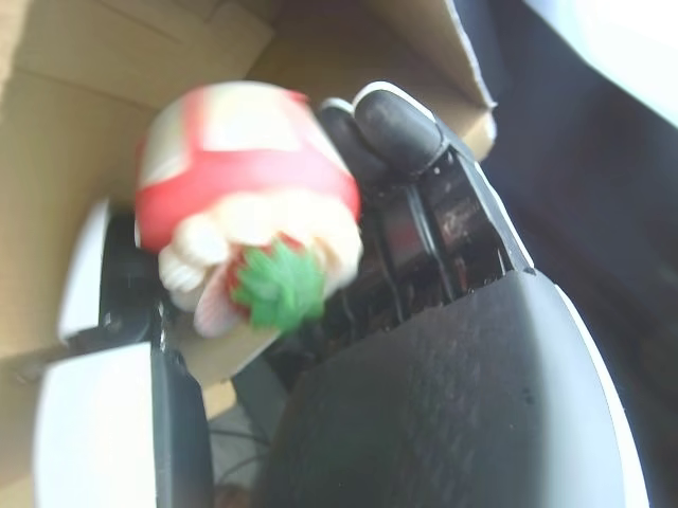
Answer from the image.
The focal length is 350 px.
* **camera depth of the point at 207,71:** 9.2 inches
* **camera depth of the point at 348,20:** 8.4 inches
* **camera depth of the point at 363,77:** 8.4 inches
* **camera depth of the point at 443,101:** 7.7 inches
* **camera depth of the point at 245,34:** 8.9 inches
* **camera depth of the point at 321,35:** 8.7 inches
